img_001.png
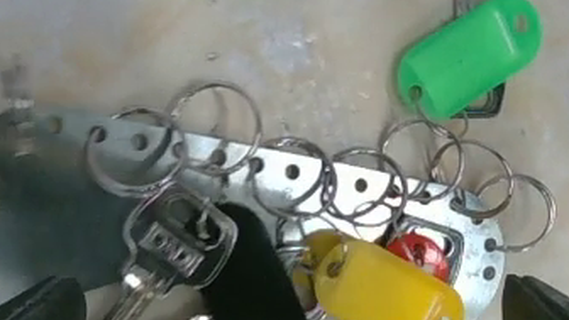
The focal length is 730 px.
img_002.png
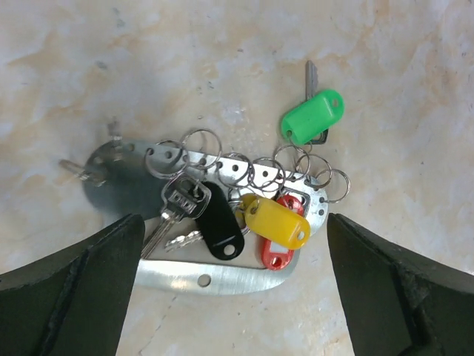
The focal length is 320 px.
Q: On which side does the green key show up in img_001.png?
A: Right
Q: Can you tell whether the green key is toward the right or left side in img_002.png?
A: Right
